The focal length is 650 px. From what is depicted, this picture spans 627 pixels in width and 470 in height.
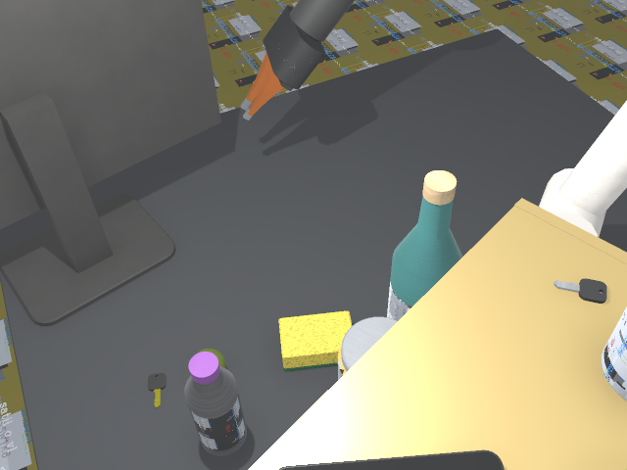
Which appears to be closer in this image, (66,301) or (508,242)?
(508,242)

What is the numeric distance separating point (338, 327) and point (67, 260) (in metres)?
0.416

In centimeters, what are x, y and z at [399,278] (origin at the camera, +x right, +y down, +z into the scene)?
(9.0, 4.6, 68.0)

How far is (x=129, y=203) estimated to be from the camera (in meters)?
1.019

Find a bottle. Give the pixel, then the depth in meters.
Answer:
(215, 405), 0.663 meters

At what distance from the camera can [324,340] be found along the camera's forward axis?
80.4 cm

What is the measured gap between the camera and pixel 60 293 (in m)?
0.899

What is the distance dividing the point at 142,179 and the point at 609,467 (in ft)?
2.738

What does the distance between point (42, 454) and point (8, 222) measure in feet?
0.963

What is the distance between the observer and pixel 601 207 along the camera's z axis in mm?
741

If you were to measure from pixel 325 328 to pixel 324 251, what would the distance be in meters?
0.165

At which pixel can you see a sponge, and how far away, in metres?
[313, 340], 0.805 metres

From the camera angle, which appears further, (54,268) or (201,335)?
(54,268)

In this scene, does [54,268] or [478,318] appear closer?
[478,318]

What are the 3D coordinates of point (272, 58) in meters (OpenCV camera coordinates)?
(-0.055, -0.239, 0.875)

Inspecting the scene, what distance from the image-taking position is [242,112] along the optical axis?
1189 mm

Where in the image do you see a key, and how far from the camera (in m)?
(586, 289), 0.535 m

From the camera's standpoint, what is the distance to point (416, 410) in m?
0.469

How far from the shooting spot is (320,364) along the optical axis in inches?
32.05

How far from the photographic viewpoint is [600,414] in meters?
0.463
